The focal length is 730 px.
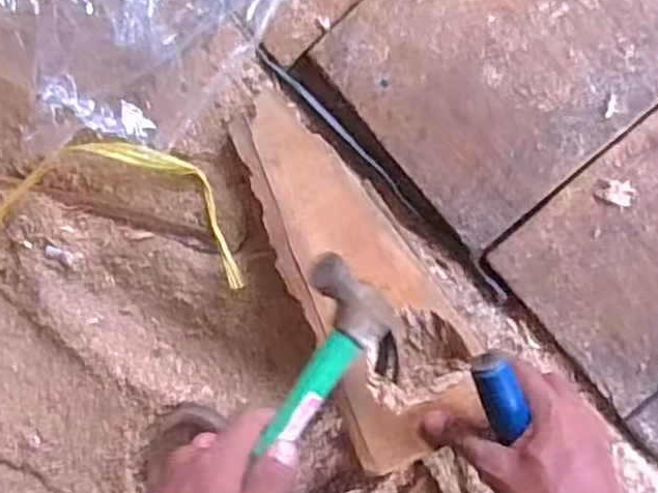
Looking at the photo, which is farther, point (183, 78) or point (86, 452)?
point (86, 452)

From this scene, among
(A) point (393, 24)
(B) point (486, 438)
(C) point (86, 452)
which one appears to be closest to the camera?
(B) point (486, 438)

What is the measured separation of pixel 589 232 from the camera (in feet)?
1.732

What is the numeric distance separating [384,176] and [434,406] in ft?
0.538

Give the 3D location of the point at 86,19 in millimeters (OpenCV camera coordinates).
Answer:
(-173, -163, 511)

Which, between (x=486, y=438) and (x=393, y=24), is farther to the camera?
(x=393, y=24)

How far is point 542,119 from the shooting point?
1.718 ft

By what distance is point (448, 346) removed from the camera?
502mm

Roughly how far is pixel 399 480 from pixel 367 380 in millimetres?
109

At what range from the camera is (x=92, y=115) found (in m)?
0.503

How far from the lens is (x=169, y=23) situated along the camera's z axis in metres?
0.516

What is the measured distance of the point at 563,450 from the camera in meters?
0.435

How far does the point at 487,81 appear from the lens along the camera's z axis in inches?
20.53

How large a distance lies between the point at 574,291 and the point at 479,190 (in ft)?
0.319

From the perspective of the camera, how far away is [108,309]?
1.845ft

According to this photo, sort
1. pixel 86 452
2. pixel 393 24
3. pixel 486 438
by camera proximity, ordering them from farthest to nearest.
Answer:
1. pixel 86 452
2. pixel 393 24
3. pixel 486 438

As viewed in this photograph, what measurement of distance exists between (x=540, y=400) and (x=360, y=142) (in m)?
0.212

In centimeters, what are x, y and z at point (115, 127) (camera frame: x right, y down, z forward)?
(-15.1, -8.4, 50.7)

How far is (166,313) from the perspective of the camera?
22.18 inches

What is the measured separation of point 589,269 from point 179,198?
29.6cm

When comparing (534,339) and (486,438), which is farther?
(534,339)

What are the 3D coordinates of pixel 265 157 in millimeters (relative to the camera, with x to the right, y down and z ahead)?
(-45, -63, 516)

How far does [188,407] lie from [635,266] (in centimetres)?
34.2
